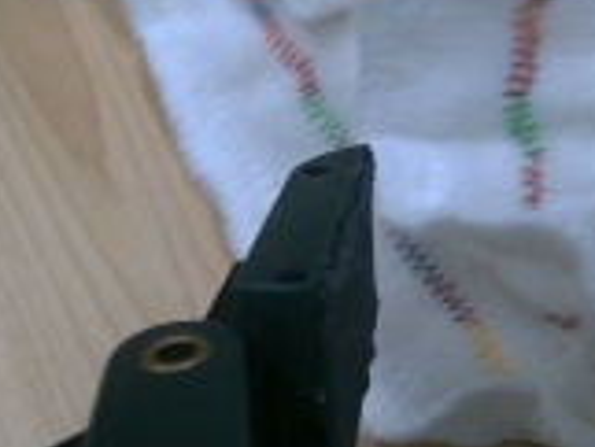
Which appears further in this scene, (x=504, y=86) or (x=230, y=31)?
(x=230, y=31)

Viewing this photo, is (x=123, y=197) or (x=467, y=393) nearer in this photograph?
(x=467, y=393)

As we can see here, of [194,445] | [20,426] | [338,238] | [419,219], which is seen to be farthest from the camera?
[20,426]

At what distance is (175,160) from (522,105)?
0.236ft

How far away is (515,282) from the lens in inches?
5.11

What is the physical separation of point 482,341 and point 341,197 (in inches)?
1.85

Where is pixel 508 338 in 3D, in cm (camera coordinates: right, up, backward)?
(3.4, -1.9, -12.9)

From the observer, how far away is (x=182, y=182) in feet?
0.55

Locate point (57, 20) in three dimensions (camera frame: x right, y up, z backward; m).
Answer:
(-0.052, 0.046, -0.189)

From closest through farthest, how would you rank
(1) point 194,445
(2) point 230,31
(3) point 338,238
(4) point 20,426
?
(1) point 194,445 < (3) point 338,238 < (4) point 20,426 < (2) point 230,31

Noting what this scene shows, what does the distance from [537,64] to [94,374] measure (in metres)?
0.10

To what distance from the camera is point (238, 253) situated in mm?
159

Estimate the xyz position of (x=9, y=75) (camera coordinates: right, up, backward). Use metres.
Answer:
(-0.059, 0.032, -0.182)

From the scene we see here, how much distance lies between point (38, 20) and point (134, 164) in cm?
4.5

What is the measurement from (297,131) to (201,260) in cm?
3.2

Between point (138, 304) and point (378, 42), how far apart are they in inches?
2.59

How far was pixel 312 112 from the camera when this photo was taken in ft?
0.55

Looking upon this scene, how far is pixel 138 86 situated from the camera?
18.0 centimetres

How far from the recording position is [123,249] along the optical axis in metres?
0.16

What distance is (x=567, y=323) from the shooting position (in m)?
0.12

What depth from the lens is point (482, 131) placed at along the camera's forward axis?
0.463ft

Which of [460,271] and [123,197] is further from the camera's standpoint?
[123,197]

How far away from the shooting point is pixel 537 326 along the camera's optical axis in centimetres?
13.0
